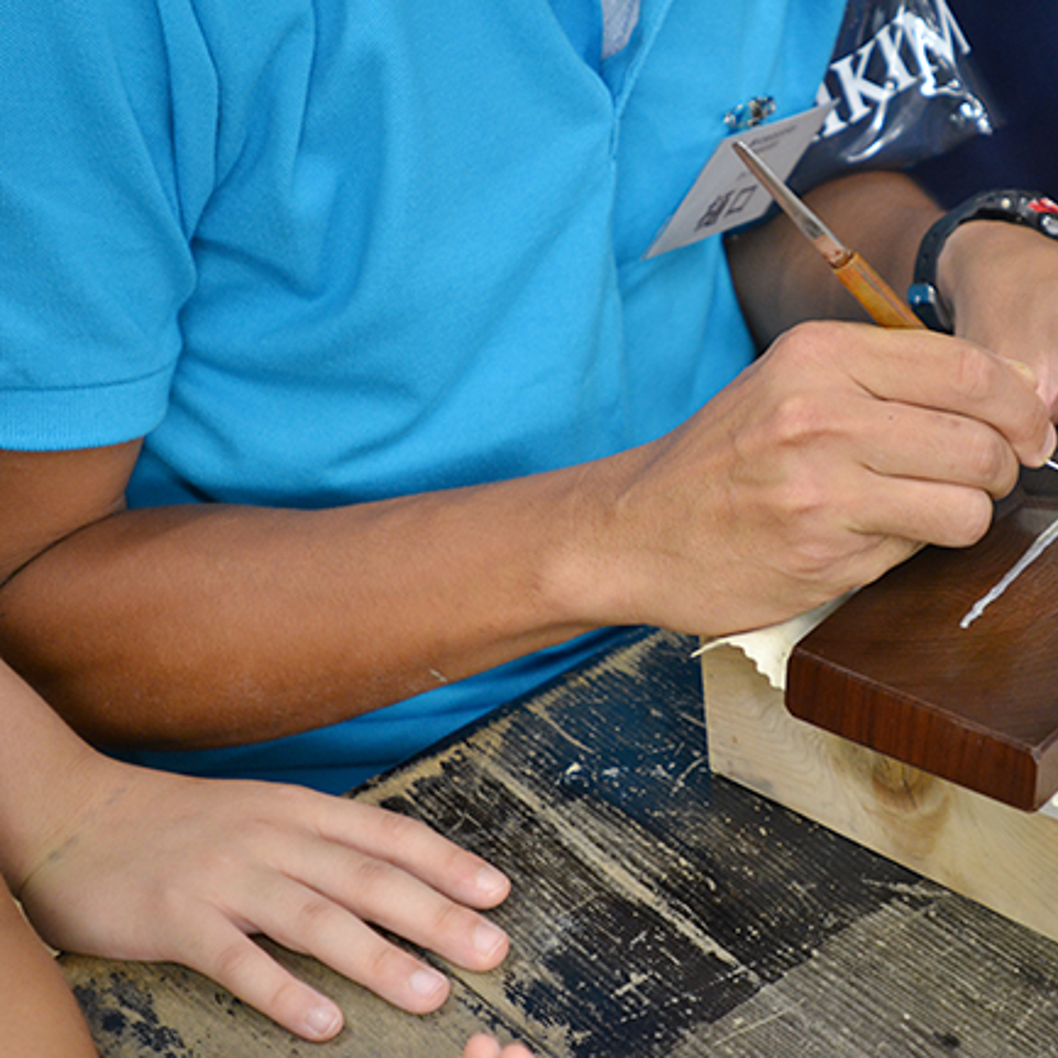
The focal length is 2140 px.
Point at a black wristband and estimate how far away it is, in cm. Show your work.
Pixel: (983, 211)
Opposite edges: (910, 289), (1054, 201)
Size in the image = sqrt((1054 - 910)**2 + (289 - 201)**2) = 169 px
Physical size ~ 5.9 cm
Depth = focal length * physical size / size in the image = 2140 * 5.9 / 169 = 74.7 cm
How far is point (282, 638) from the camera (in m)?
0.633
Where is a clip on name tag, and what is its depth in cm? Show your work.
Pixel: (736, 182)
Opposite edges: (646, 255), (834, 101)
Size in the image = sqrt((834 - 646)**2 + (255 - 101)**2) = 243 px
Physical size ~ 8.4 cm
Depth = focal length * physical size / size in the image = 2140 * 8.4 / 243 = 74.0 cm
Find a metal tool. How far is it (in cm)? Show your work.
Pixel: (900, 318)
Opposite edges: (739, 142), (1047, 548)
Size in the image = sqrt((1047 - 739)**2 + (548 - 142)**2) = 510 px
Physical size ~ 14.0 cm
Depth = focal length * physical size / size in the image = 2140 * 14.0 / 510 = 58.7 cm
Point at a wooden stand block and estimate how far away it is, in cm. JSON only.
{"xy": [956, 824], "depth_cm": 56.0}
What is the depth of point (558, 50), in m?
0.655
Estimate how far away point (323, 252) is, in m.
0.645
